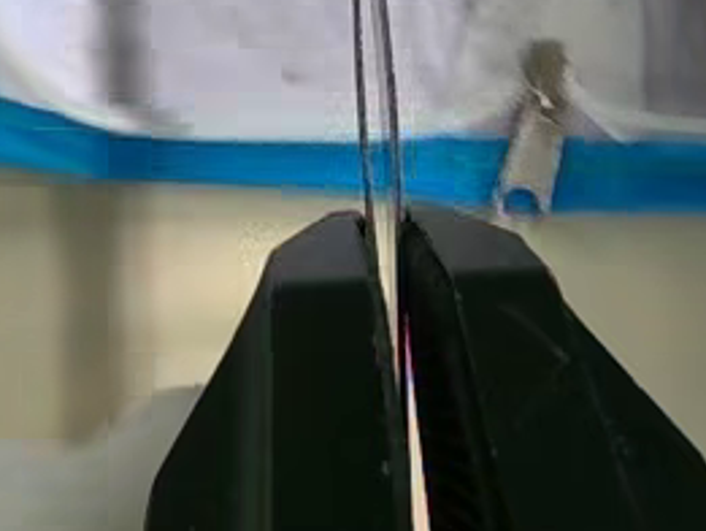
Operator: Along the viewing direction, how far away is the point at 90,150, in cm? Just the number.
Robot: 15.0
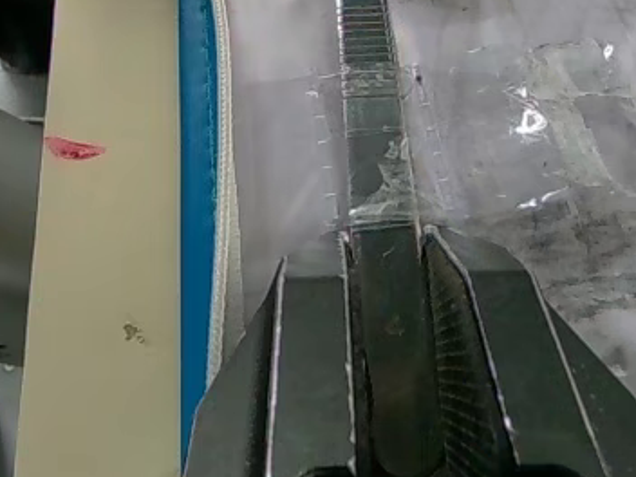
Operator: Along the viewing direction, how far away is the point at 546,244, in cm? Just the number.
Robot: 10.6
